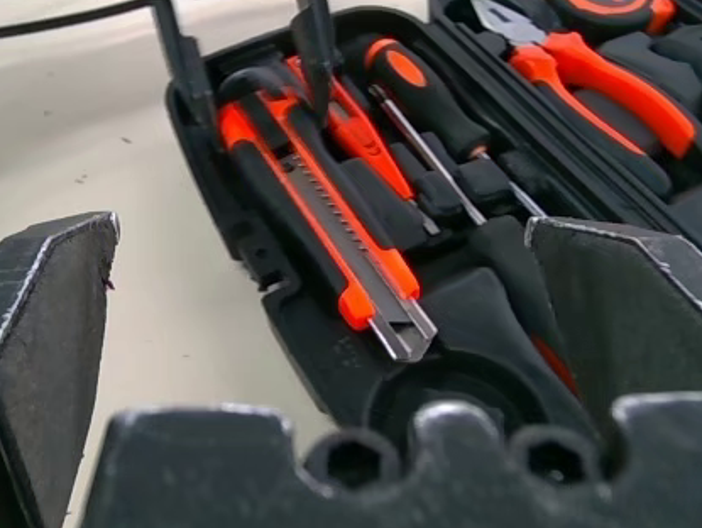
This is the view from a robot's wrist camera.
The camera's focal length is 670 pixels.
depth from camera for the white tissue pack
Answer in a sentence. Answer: I don't see the white tissue pack anywhere in the frame.
